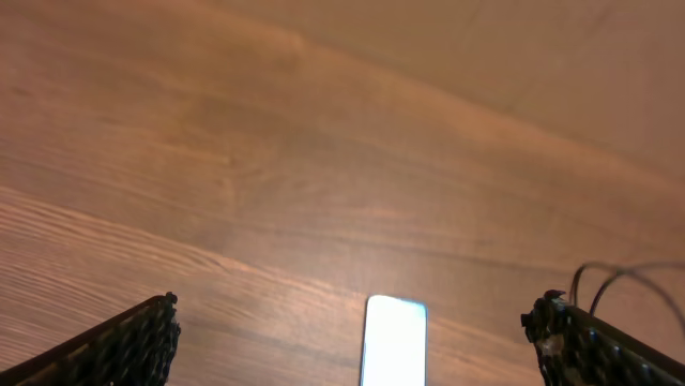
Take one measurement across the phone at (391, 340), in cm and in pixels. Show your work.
Real span ≈ 7.6 cm
Edges: (364, 340), (426, 342)
Apparent span = √((426 - 364)² + (342 - 340)²) = 62 px
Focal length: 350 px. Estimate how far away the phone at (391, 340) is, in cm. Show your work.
Distance = focal length × real span / apparent span = 350 × 7.6 / 62 = 42.9 cm
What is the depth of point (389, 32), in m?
0.535
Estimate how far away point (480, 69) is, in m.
0.553
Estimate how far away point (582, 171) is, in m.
0.595
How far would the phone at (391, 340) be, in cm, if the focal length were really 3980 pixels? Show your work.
Distance = focal length × real span / apparent span = 3980 × 7.6 / 62 = 487.9 cm
